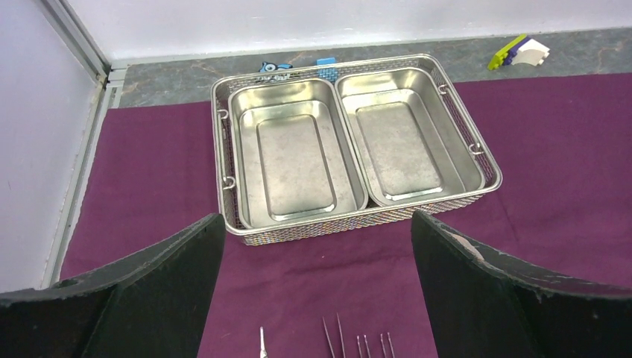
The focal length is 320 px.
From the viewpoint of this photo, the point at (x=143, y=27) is 56.2 centimeters away.
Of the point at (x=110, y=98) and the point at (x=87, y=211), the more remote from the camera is the point at (x=110, y=98).
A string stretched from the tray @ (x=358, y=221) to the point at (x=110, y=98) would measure 46.8 centimeters.
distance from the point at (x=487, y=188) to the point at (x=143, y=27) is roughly 61.1 centimeters
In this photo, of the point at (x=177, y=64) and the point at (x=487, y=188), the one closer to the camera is the point at (x=487, y=188).
